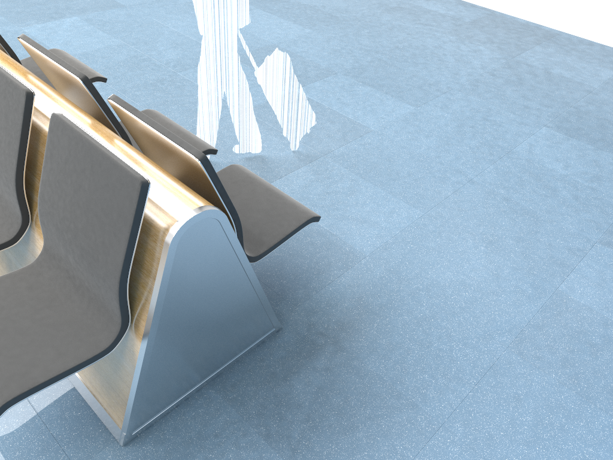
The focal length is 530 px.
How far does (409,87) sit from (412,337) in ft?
7.94

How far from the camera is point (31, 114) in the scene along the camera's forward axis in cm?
174

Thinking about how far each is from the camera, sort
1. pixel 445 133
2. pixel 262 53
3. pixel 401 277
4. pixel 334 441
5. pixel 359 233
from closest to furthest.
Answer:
pixel 334 441
pixel 401 277
pixel 359 233
pixel 445 133
pixel 262 53

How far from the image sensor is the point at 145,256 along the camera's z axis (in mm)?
1511

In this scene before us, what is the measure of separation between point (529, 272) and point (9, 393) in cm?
218

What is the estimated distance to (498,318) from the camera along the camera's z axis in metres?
2.29

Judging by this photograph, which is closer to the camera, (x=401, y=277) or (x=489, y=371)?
(x=489, y=371)

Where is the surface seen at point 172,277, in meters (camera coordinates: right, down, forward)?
(-0.38, 0.14, 1.51)

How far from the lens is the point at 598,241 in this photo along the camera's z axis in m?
2.75

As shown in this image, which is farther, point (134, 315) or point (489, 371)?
point (489, 371)

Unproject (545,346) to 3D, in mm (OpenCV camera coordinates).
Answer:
(986, 481, 2194)

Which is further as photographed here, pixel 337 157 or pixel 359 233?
pixel 337 157

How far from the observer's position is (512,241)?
2.70m

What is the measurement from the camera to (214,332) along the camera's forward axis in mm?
1828

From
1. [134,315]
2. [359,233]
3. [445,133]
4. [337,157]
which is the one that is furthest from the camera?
[445,133]

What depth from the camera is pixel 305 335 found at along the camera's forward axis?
84.8 inches

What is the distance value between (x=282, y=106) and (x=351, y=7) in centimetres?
290

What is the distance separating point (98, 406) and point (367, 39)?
3.91m

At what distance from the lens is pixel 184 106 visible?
11.7 ft

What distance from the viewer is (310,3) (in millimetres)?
5377

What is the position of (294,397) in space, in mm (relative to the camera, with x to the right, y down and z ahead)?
(-43, 609, 1933)

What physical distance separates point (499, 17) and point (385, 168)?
10.9ft

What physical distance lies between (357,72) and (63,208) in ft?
9.89
